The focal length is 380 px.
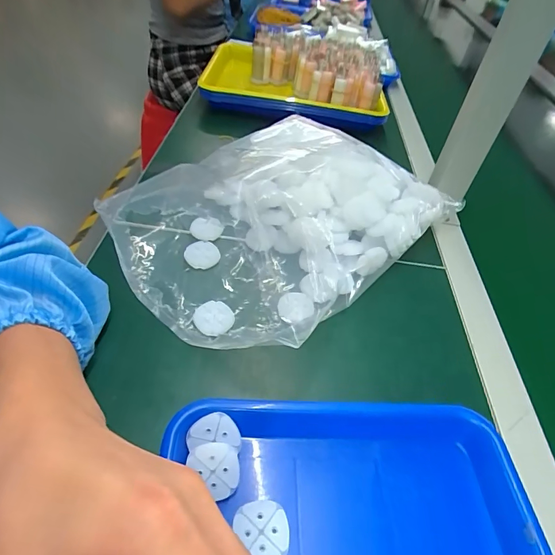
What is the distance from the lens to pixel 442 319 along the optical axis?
1.255 ft

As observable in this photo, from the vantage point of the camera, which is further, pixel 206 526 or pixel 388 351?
pixel 388 351

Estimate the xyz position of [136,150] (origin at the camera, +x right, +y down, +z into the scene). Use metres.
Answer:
(-0.526, -0.473, 1.419)

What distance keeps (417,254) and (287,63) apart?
1.503ft

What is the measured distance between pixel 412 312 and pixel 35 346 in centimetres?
32.1

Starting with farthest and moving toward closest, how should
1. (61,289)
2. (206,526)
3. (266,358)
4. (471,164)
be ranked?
(471,164) → (266,358) → (61,289) → (206,526)

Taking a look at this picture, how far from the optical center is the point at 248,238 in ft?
1.448

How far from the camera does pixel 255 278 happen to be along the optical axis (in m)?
0.403

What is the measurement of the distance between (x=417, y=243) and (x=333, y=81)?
0.311 meters

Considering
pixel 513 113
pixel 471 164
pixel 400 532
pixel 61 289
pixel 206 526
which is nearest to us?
pixel 206 526

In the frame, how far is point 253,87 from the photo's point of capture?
771 mm

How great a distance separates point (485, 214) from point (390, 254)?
168 mm

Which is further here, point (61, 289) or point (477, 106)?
point (477, 106)

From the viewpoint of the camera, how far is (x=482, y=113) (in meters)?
0.382

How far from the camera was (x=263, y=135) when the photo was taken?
471 millimetres

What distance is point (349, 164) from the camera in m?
0.413

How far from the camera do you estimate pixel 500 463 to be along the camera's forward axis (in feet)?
0.874

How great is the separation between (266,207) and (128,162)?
1.222 metres

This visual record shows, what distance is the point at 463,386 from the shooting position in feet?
1.115

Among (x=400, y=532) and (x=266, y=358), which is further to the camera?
(x=266, y=358)

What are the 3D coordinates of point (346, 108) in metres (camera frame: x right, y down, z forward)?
(0.111, -0.274, 0.615)

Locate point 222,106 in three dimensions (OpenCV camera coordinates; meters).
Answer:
(-0.103, -0.316, 0.704)

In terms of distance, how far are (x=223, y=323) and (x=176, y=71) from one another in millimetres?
921
